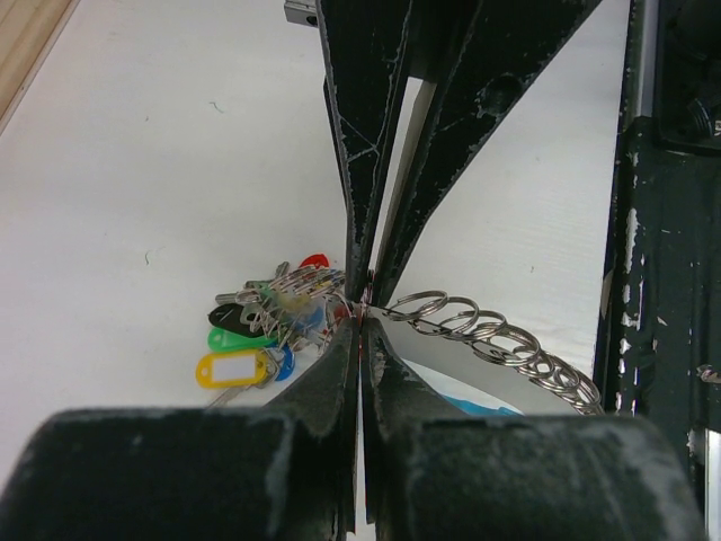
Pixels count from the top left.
1. Who is nearer to the camera, pixel (x=354, y=331) or pixel (x=601, y=47)?
pixel (x=354, y=331)
2. Who is nearer to the camera, pixel (x=700, y=499) or pixel (x=33, y=221)?
pixel (x=700, y=499)
3. Who is nearer to the camera, pixel (x=472, y=296) or pixel (x=65, y=187)?
pixel (x=472, y=296)
4. Give me the depth of pixel (x=286, y=205).
about 0.318 meters
5. Please compute the straight-line distance between pixel (x=65, y=187) and pixel (x=33, y=221).
about 0.035 meters
6. Let me check the distance from pixel (x=472, y=296) to pixel (x=286, y=205).
about 0.145 meters
